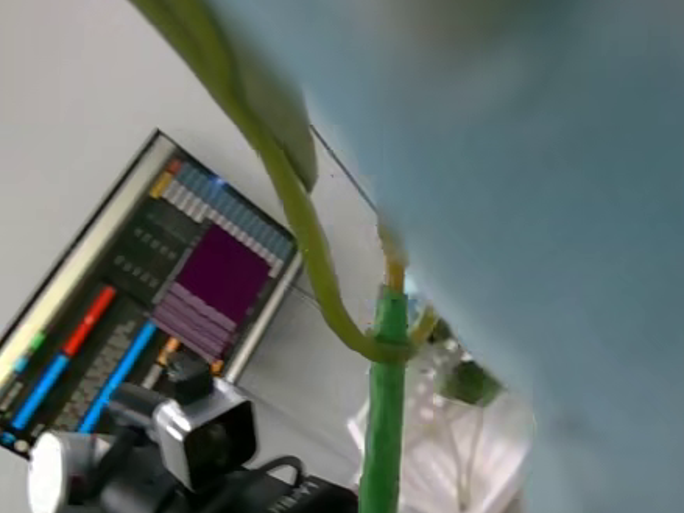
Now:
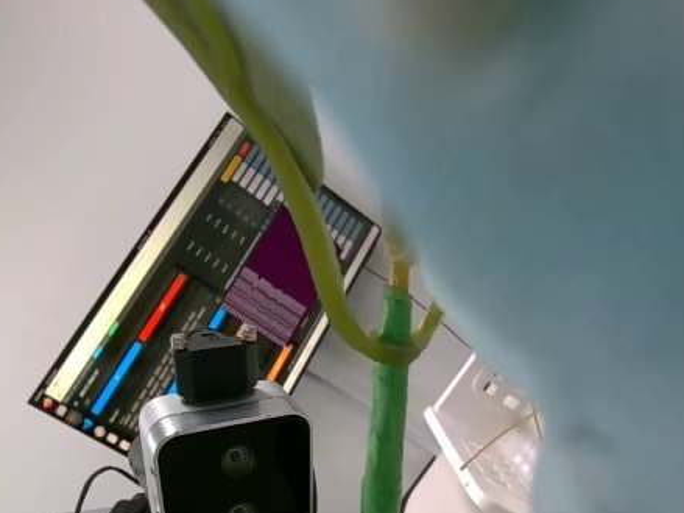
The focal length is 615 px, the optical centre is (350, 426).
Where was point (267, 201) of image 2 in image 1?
[197, 218]
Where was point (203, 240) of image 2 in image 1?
[131, 255]
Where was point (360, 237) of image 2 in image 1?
[290, 257]
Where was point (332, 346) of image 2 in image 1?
[262, 362]
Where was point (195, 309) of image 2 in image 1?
[122, 323]
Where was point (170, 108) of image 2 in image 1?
[99, 122]
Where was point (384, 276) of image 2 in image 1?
[312, 294]
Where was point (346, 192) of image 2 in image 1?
[276, 212]
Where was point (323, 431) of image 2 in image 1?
hidden
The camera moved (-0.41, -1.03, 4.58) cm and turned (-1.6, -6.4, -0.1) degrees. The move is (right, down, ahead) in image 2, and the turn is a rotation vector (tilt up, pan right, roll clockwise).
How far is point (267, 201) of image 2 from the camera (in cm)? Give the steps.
In image 1: (197, 218)
Lens distortion: small
Without the rotation = (197, 218) rotated by (1.6, 6.4, 0.1) degrees = (268, 203)
Parallax in y = 203 - 201 = 2 px, too small to triangulate
Depth: about 191.8 cm
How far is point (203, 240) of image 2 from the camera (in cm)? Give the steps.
In image 1: (131, 255)
Lens distortion: small
Without the rotation = (131, 255) rotated by (1.6, 6.4, 0.1) degrees = (205, 242)
Parallax in x = 205 - 203 = 2 px, too small to triangulate
Depth: about 187.9 cm
